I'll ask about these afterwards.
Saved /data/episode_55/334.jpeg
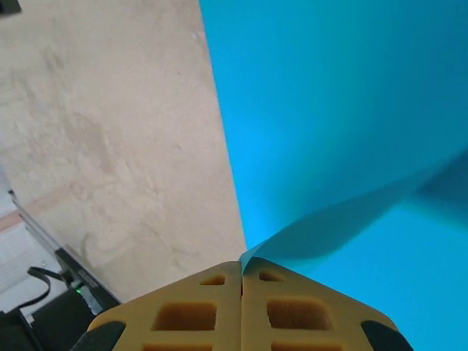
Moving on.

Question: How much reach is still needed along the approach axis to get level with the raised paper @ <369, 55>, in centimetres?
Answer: 2.0

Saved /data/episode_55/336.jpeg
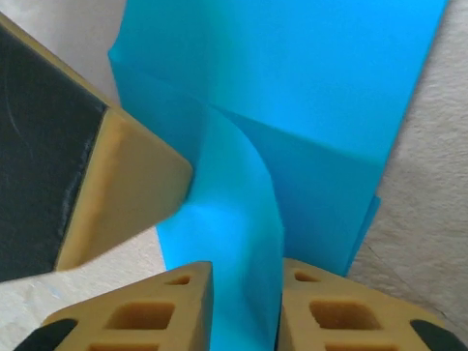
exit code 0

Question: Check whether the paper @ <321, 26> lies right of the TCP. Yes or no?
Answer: Yes

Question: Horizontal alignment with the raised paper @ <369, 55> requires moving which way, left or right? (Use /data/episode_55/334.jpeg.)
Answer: right

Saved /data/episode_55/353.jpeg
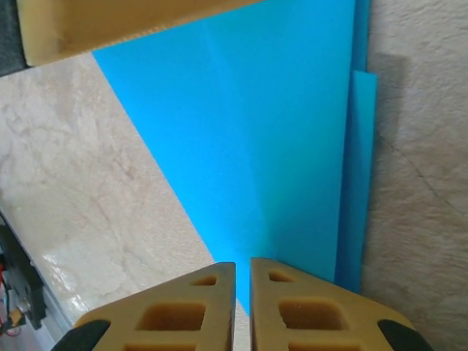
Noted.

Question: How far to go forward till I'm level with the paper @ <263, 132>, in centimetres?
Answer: 0.8

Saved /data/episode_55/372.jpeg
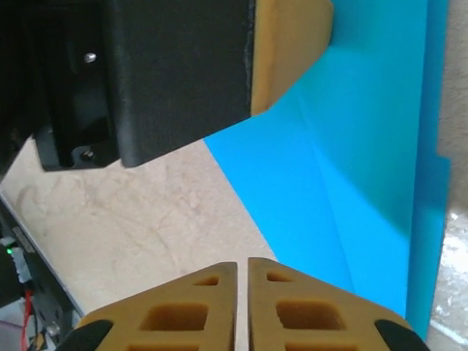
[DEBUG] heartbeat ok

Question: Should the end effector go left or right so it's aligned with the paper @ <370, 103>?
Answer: right

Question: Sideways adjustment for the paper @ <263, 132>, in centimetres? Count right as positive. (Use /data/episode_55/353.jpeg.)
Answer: +0.4

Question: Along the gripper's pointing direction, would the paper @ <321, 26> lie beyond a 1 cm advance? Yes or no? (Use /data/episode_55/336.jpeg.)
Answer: Yes

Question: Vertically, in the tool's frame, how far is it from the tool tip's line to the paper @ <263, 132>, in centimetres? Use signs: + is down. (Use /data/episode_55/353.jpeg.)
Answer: -3.5

